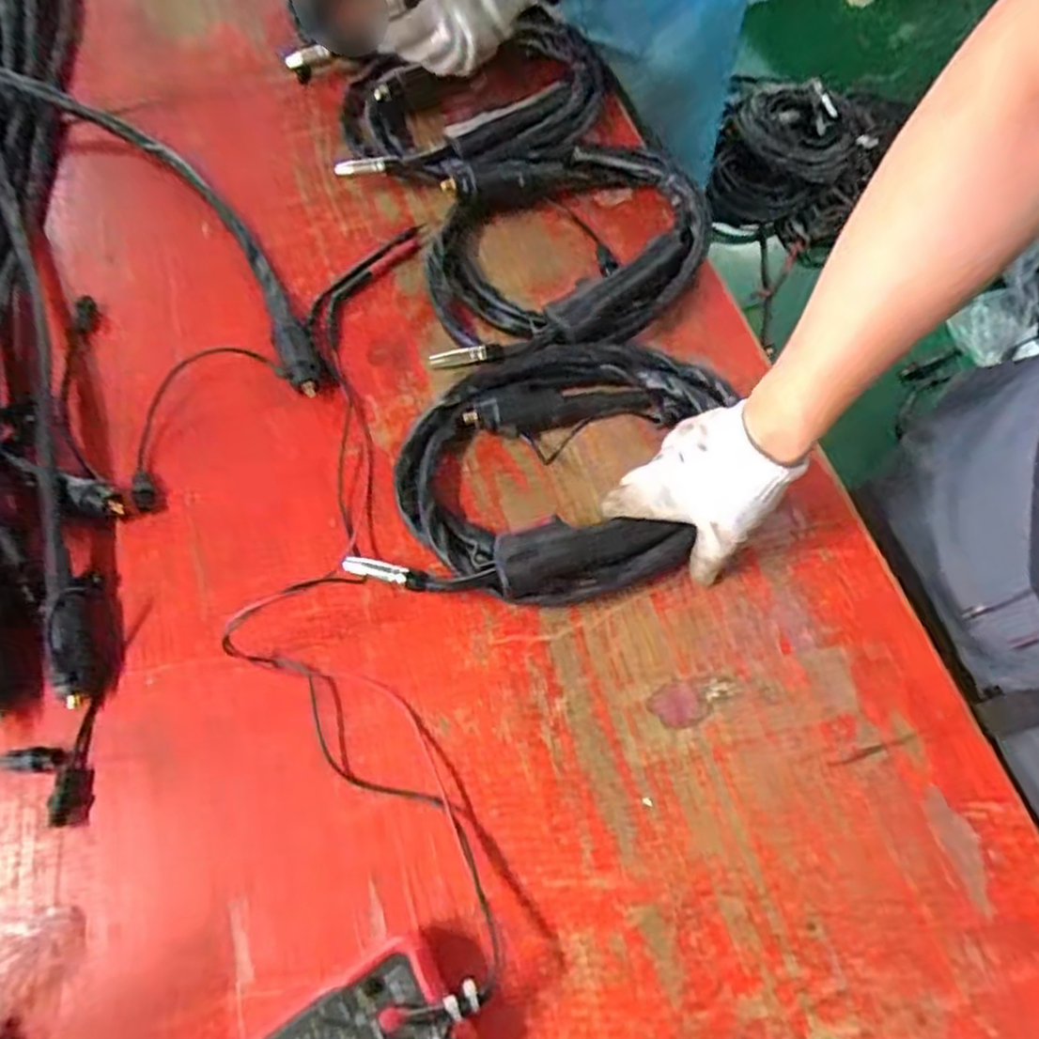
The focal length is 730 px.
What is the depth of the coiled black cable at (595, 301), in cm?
73.2
